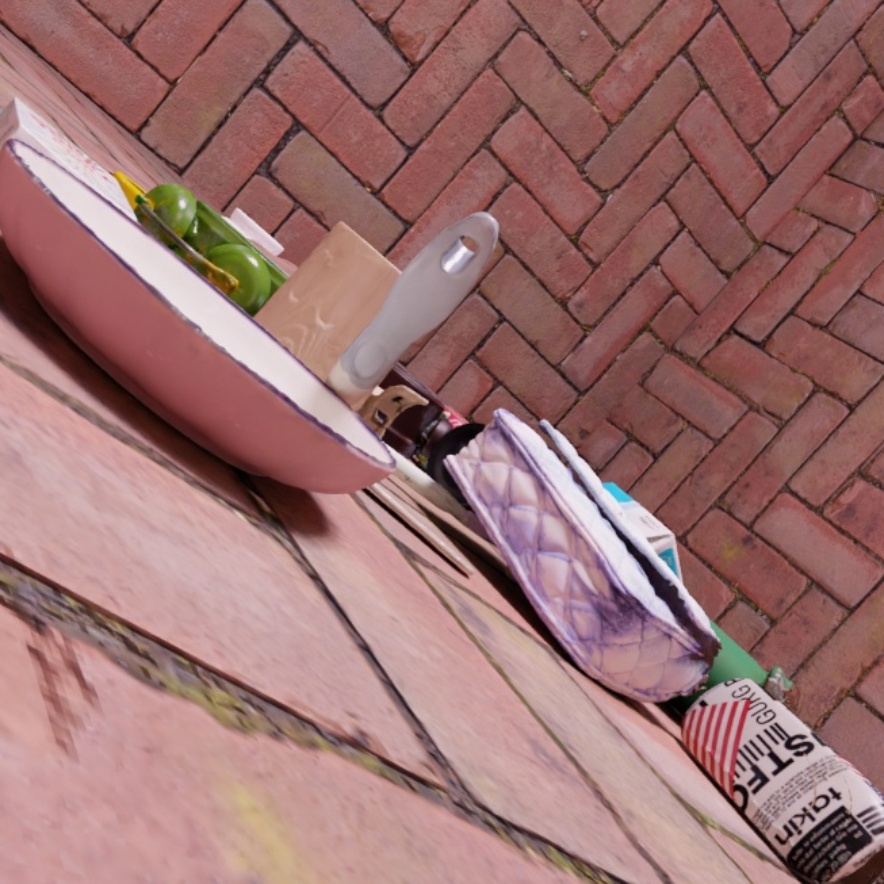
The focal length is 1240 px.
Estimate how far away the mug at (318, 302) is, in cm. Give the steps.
Opposite edges: (375, 249), (288, 350)
Physical size ≈ 8.1 cm
Size in the image = √((375 − 288)² + (350 − 249)²) = 133 px
Depth = focal length × physical size / size in the image = 1240 × 8.1 / 133 = 75.5 cm
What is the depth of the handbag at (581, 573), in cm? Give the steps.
Opposite edges: (481, 429), (690, 692)
Physical size ≈ 21.5 cm
Size in the image = √((690 − 481)² + (692 − 429)²) = 336 px
Depth = focal length × physical size / size in the image = 1240 × 21.5 / 336 = 79.3 cm
